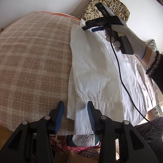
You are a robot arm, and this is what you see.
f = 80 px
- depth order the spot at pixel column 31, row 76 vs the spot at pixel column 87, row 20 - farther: spot at pixel column 87, row 20
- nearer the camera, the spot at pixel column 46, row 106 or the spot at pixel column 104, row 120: spot at pixel column 104, row 120
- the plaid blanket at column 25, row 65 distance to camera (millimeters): 119
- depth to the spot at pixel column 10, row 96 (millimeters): 84
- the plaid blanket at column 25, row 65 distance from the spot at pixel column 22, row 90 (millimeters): 52
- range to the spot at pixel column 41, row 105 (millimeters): 104
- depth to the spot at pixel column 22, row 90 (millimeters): 99
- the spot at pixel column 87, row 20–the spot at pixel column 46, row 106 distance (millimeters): 585
